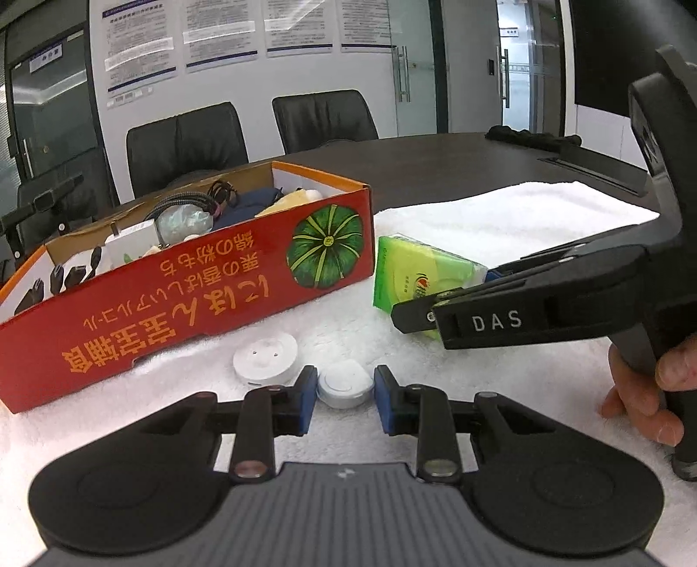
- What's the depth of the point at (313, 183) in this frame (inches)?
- It's 11.4 in away.
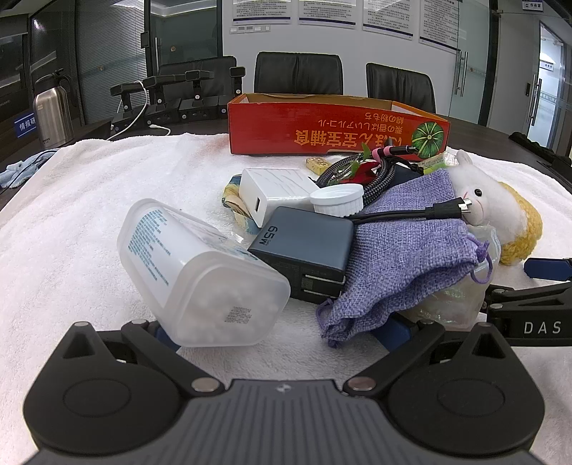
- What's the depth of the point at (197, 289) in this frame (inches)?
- It's 3.5 in away.
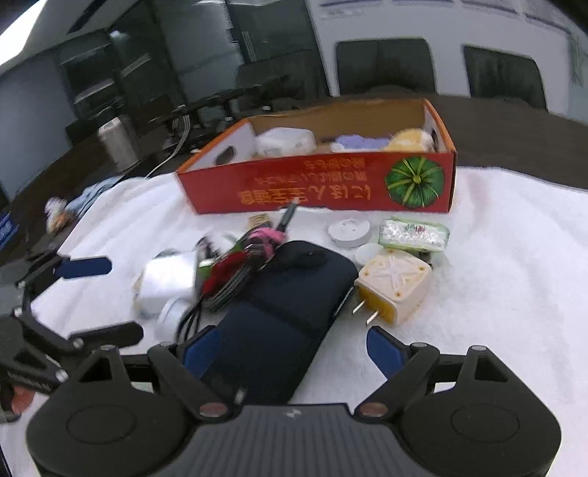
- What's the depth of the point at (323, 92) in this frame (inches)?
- It's 48.1 in away.
